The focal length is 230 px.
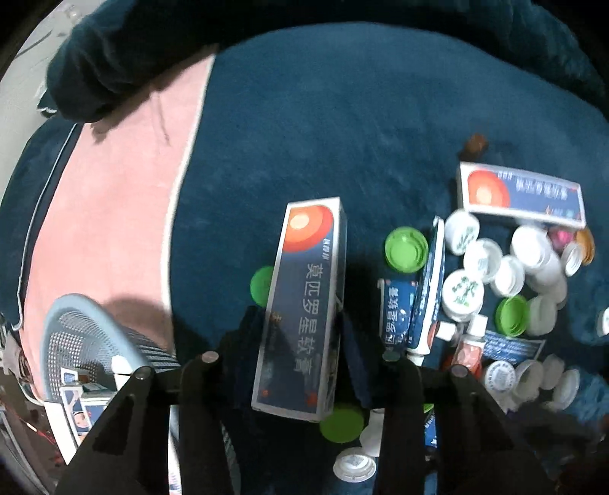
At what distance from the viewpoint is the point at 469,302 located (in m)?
0.114

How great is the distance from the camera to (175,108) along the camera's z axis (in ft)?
0.799

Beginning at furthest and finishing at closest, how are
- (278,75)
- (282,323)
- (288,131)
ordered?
(278,75)
(288,131)
(282,323)

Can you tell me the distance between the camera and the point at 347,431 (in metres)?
0.118

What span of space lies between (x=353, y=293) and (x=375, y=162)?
106 mm

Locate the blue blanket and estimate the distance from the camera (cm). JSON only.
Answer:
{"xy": [343, 114], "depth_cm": 19.2}

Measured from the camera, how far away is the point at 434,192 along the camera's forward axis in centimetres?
15.9

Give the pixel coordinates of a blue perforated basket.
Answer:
[88,335]

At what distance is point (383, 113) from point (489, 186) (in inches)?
4.72

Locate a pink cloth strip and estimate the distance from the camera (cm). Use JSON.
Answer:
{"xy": [114, 198], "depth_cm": 22.2}

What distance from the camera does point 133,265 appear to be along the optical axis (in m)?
0.189

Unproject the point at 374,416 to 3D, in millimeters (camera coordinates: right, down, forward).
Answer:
(45, 104, 119)

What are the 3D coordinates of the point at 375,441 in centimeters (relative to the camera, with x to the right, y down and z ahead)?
(4.4, 11.8, 10.9)

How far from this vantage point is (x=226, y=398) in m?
0.065

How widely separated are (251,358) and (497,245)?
7.33 inches

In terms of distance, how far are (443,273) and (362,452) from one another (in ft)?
0.426

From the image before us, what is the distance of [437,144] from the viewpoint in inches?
6.61

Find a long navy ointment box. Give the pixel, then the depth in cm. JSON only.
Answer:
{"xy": [305, 297], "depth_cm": 11.4}

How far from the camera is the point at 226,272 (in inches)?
6.80

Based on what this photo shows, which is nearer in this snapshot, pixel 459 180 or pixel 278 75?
pixel 459 180

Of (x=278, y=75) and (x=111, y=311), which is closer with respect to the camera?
(x=111, y=311)
